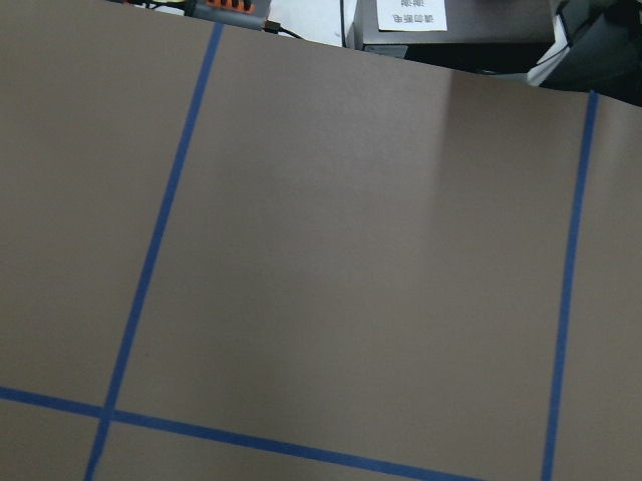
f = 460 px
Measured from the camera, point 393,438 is 42.0 cm away.
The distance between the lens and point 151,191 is 45.1 cm.
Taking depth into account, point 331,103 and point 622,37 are 39.1 cm apart.
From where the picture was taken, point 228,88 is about 47.4 cm away.
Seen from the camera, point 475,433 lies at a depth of 42.4 cm.
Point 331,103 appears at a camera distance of 47.5 cm.
